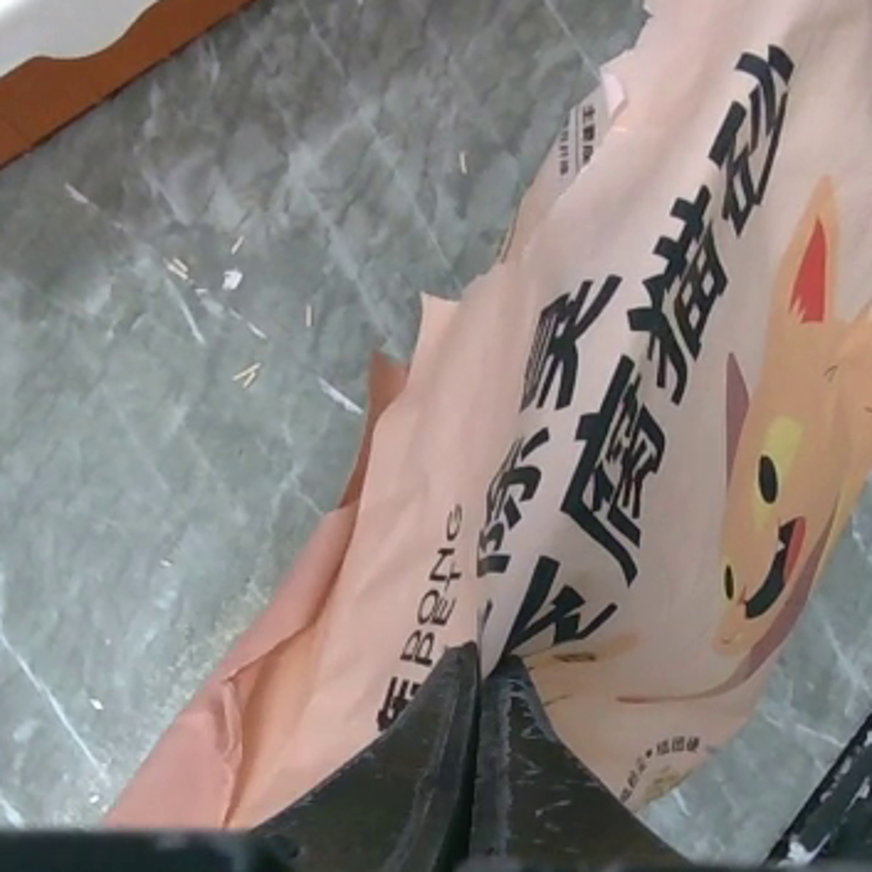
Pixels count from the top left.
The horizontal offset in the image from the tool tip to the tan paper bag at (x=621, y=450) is 2.1 centimetres right.
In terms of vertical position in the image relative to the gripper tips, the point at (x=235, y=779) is further down.
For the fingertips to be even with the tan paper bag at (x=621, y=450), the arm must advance 3.2 centimetres.
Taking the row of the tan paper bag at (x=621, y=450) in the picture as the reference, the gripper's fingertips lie below it.
